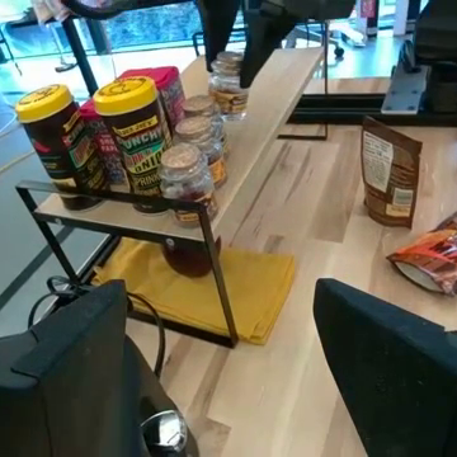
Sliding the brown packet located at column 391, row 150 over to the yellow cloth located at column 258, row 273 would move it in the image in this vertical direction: down.
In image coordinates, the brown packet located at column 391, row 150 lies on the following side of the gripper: right.
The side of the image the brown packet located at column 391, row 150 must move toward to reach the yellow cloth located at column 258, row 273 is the left.
